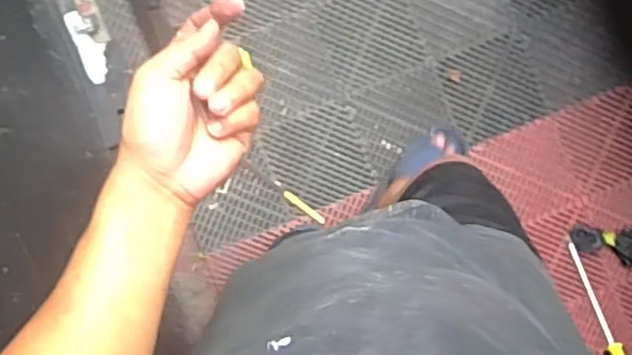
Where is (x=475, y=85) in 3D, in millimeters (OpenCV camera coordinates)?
(350, -201, 1481)

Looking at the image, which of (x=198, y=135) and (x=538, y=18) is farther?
(x=538, y=18)

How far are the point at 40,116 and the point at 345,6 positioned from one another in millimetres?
694

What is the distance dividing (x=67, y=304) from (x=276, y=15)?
1.101m

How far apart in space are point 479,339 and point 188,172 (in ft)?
0.754

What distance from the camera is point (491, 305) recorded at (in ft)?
1.437

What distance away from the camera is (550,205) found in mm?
1508

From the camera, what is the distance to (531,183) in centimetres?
150.0

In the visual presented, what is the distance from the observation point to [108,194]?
0.465 metres

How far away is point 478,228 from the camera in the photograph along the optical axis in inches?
26.46

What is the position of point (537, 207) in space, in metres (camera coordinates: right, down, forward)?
(0.497, 0.067, 1.507)

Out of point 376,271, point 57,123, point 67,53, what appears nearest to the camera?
point 376,271

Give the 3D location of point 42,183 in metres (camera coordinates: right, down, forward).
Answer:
(-0.382, 0.008, 0.927)

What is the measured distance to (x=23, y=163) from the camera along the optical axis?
897 millimetres

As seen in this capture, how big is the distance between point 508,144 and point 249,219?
59.8cm

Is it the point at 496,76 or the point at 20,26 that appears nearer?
the point at 20,26

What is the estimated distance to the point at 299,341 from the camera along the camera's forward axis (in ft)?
1.310

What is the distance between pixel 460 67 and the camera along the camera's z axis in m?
1.481

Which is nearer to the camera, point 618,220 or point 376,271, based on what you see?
point 376,271

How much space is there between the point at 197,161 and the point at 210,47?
0.083 meters

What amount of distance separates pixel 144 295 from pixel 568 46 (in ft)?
4.208

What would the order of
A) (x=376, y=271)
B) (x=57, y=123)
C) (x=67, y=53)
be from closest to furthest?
1. (x=376, y=271)
2. (x=57, y=123)
3. (x=67, y=53)

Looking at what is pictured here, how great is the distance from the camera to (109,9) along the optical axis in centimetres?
145.2
